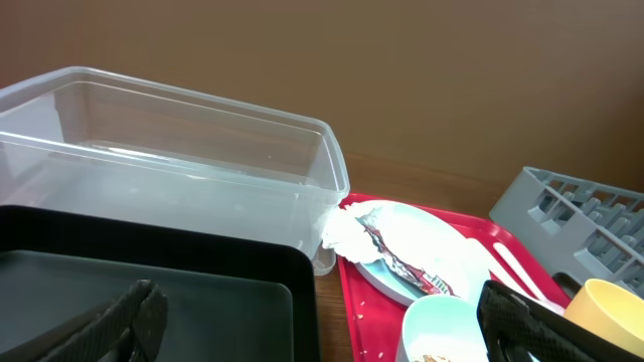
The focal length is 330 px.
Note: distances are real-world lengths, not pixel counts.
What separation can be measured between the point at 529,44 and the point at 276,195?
0.57 metres

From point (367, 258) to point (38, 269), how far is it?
0.29 meters

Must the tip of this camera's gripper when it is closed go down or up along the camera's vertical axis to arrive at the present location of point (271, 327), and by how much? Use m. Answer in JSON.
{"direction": "down", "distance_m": 0.090}

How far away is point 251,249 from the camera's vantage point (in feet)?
0.98

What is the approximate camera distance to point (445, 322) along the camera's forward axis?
0.30 m

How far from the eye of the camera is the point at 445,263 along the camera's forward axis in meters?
0.41

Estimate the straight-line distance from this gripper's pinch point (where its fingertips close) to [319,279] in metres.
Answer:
0.25

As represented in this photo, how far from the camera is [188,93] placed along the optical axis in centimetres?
40.5

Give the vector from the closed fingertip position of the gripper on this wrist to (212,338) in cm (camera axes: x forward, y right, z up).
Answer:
(15.9, -8.5, -8.9)

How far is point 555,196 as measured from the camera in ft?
1.52

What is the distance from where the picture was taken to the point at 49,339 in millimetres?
61

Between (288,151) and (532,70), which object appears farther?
(532,70)

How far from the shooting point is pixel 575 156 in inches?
28.52

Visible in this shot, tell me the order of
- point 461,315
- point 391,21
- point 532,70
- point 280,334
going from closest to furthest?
1. point 280,334
2. point 461,315
3. point 391,21
4. point 532,70

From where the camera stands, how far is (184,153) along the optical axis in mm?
442

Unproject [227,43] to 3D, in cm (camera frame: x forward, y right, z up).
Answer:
(52.3, -15.2, 22.3)

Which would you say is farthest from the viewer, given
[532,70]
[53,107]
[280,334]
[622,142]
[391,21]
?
[622,142]

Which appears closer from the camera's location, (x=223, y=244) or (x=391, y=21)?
(x=223, y=244)

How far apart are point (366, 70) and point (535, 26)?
30.5cm

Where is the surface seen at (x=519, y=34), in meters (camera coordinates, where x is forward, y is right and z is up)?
(0.569, 0.347, 0.260)

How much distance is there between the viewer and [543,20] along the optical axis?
559mm

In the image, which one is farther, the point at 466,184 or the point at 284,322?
the point at 466,184

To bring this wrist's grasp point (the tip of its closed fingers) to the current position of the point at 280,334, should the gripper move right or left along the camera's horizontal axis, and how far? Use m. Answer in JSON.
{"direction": "left", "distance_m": 0.035}

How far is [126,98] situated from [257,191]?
0.25 m

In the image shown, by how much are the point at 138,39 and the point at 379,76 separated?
0.40 m

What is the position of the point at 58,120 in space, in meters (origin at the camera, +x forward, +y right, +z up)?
(0.360, -0.294, 0.069)

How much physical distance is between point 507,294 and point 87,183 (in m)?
0.30
